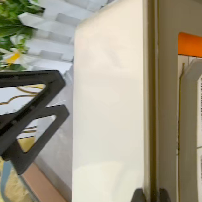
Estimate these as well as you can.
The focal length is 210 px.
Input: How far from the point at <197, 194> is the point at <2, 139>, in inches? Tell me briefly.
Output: Straight line: 5.6 inches.
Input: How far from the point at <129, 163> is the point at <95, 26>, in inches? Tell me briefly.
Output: Straight line: 3.0 inches.
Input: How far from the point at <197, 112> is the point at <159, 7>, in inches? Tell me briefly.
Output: Straight line: 2.3 inches.
